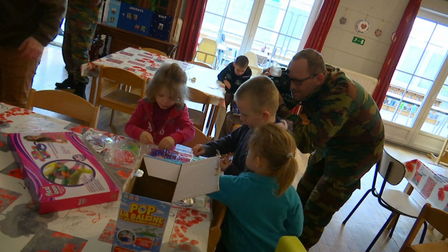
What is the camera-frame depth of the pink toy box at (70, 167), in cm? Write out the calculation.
Edges: (8, 134), (118, 198)
Actual span across the view: about 38.8 cm
Span in the image = sqrt((118 - 8)^2 + (198 - 134)^2) = 127 px
Focal length: about 320 px
Depth = focal length * actual span / span in the image = 320 * 38.8 / 127 = 97.8 cm
